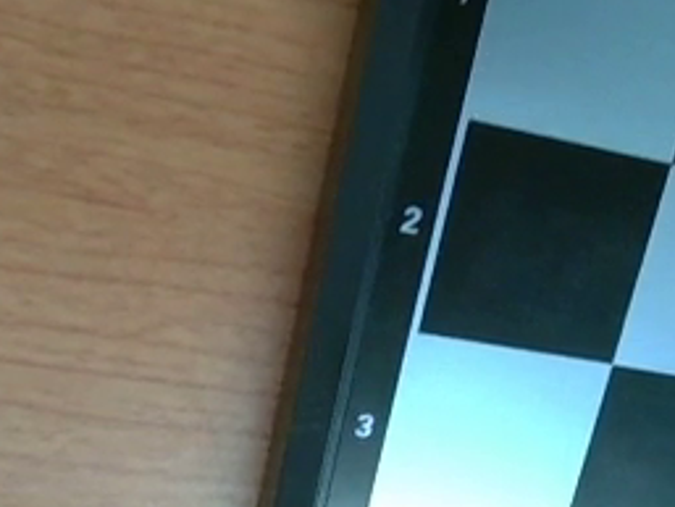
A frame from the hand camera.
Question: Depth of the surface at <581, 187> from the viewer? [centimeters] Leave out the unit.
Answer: 14.8

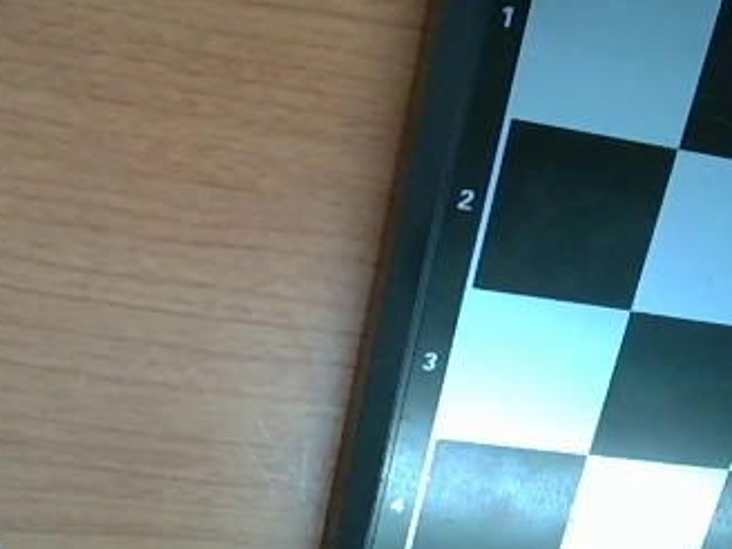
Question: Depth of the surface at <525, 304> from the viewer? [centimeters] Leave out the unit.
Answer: 16.2

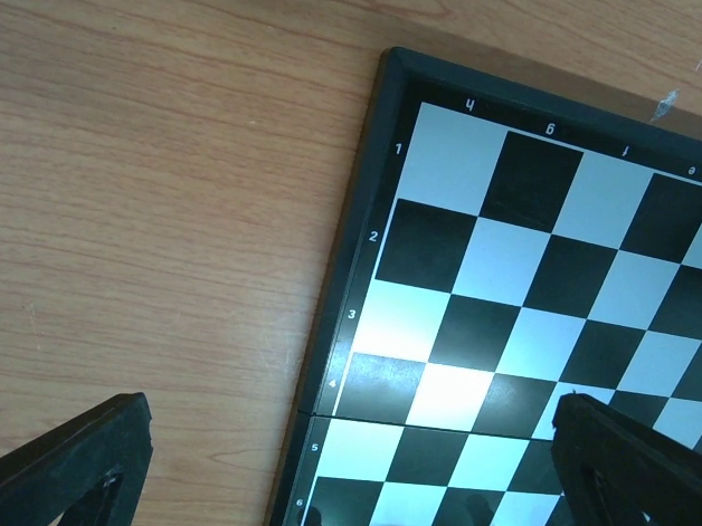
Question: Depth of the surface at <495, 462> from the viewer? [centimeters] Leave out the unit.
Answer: 20.5

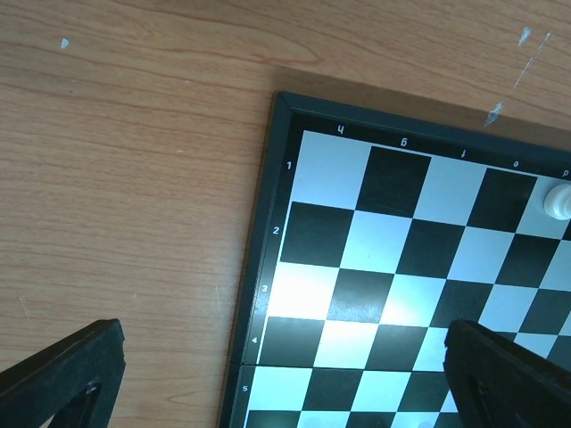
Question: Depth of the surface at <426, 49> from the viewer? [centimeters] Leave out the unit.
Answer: 16.6

